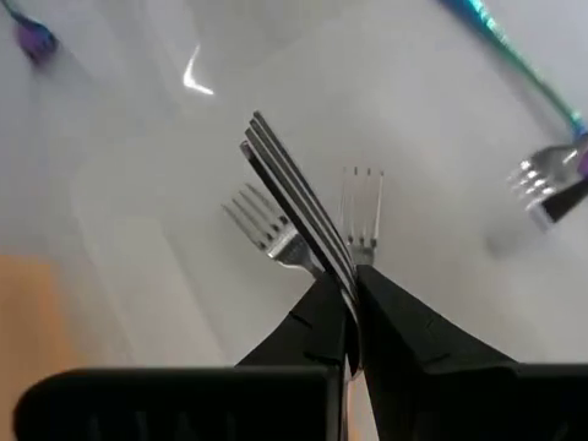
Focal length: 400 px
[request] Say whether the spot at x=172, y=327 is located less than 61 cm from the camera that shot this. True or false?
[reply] true
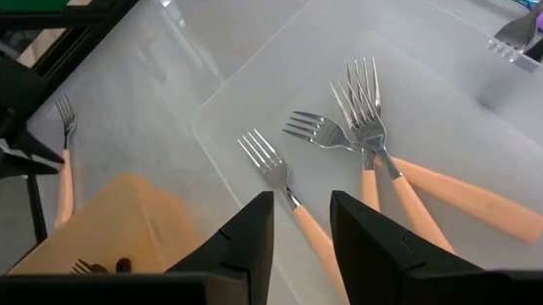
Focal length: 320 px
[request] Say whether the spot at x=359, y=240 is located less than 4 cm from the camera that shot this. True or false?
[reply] false
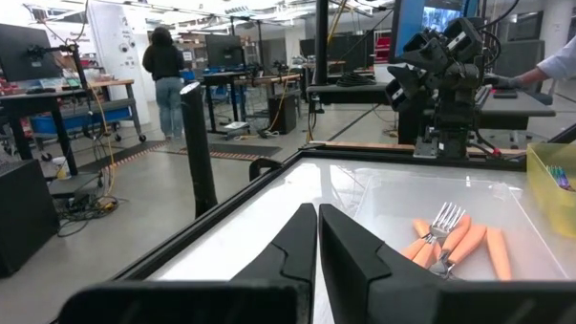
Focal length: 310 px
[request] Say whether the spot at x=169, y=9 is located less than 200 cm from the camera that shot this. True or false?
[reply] false
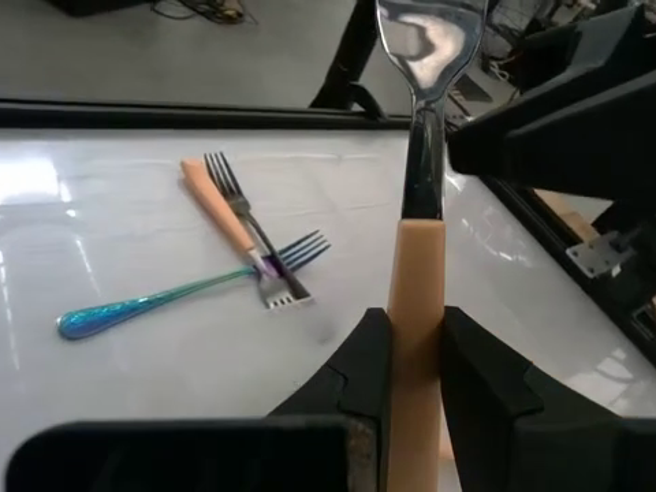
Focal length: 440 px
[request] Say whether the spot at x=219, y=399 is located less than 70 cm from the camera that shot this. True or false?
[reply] true
